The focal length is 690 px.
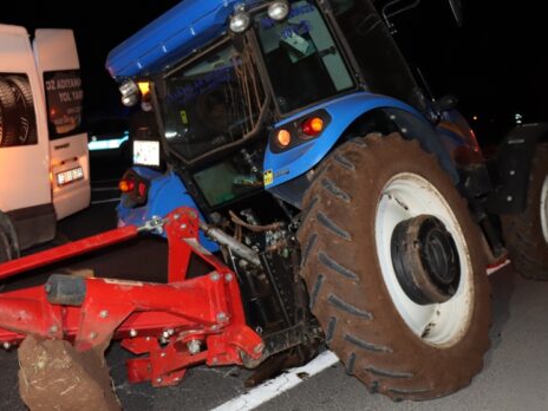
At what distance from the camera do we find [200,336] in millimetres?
3862

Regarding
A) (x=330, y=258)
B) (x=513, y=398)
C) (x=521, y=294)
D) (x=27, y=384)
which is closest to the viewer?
(x=27, y=384)

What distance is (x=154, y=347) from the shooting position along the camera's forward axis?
4.30 metres

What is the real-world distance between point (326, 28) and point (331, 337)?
2.13m

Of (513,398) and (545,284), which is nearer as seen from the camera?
(513,398)

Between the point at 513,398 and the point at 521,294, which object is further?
the point at 521,294

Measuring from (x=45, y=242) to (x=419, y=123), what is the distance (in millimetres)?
5433

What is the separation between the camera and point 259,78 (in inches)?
166

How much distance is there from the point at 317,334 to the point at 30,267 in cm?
165

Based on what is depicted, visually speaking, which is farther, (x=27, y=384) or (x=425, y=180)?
(x=425, y=180)

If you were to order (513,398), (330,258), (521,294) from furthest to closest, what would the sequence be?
1. (521,294)
2. (513,398)
3. (330,258)

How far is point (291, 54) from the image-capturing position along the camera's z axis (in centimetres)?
433

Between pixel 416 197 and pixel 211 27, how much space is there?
1.71 m

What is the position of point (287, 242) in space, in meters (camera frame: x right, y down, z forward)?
(0.08, 0.23, 4.22)

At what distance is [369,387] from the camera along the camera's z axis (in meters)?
3.64

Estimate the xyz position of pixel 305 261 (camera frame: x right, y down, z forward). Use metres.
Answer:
(0.16, 0.29, 3.56)

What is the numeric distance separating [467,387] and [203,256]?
6.17ft

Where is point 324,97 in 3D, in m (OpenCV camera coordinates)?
(0.33, -0.70, 4.47)

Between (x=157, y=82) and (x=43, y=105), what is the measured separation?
131 inches

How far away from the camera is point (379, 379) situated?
357 centimetres

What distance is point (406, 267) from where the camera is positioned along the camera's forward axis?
396cm

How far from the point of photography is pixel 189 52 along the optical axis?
437cm

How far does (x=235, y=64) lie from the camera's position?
171 inches
